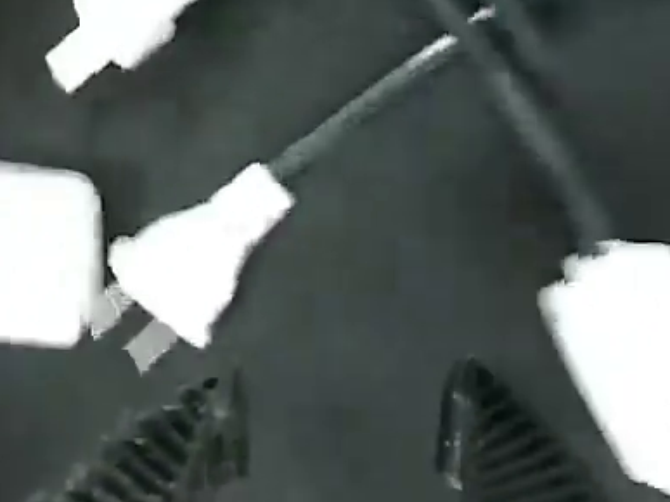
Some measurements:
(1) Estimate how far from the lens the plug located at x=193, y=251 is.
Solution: 17.7 centimeters
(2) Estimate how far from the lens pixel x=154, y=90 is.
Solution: 16.7 centimeters
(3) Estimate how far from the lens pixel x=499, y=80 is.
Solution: 16.5 centimeters
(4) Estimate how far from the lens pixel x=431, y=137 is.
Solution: 17.0 centimeters
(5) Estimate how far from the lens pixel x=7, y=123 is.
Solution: 17.1 centimeters
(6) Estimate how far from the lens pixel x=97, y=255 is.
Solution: 17.6 centimeters
